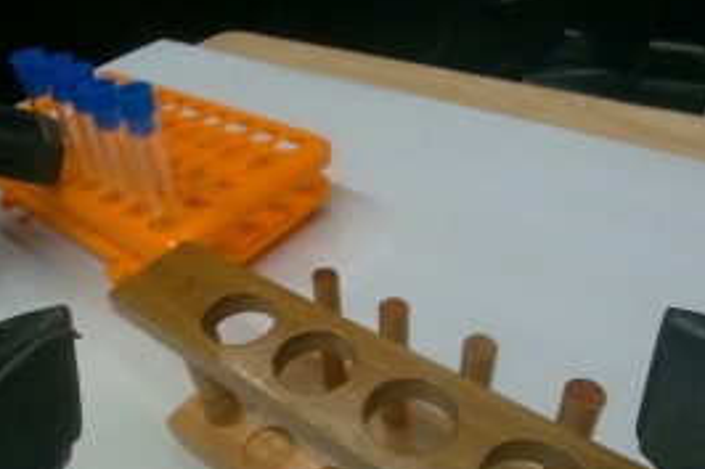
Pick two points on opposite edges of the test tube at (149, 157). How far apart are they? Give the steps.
Actual size ≈ 6.7 cm
Edges: (131, 82), (166, 226)
Size in the image = sqrt((166 - 131)^2 + (226 - 82)^2) = 148 px
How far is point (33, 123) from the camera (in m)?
0.315
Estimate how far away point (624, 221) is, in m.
0.313
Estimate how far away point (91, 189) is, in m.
0.323
